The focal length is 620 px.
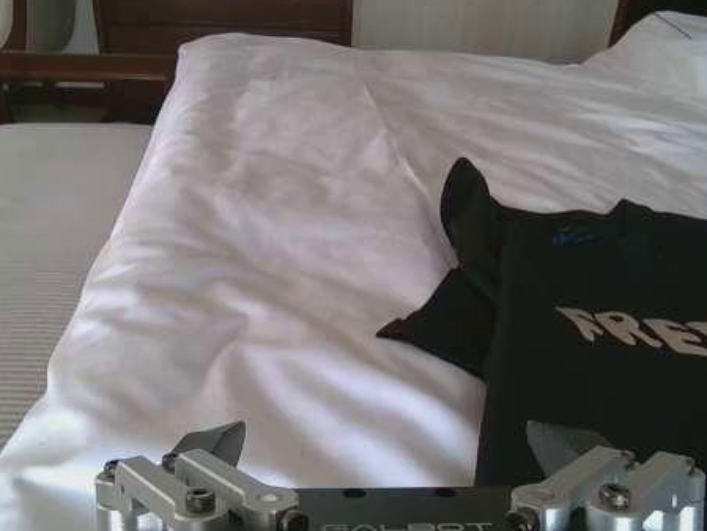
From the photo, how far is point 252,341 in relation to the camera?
408 mm

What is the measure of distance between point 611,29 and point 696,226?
10.935 ft

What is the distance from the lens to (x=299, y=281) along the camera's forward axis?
500 mm

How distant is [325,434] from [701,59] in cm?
129.7

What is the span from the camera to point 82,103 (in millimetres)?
3052

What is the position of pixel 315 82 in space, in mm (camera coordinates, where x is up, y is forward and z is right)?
(316, 1090, -66)

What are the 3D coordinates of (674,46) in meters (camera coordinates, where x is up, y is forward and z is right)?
(0.477, 1.368, 0.701)

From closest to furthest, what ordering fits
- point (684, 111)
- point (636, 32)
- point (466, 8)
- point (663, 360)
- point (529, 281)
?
point (663, 360) → point (529, 281) → point (684, 111) → point (636, 32) → point (466, 8)

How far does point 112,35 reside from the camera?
2.750 metres

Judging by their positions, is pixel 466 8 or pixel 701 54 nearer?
pixel 701 54

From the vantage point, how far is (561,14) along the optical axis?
3.459 m

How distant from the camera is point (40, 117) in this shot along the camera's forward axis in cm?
290.6

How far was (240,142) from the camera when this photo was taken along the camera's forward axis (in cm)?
82.8

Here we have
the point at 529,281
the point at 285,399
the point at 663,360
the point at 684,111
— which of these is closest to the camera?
the point at 285,399

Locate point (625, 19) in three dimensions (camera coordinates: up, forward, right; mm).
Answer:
(1321, 3380, 1465)

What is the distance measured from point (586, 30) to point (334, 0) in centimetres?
155.4

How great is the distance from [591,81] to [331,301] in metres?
1.117

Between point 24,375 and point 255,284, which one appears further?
point 24,375

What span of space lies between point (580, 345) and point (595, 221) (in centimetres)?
24.2

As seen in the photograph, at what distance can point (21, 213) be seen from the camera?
0.975 meters

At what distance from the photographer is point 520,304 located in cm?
43.2

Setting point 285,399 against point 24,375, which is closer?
point 285,399

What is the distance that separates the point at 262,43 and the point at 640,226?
1.068m
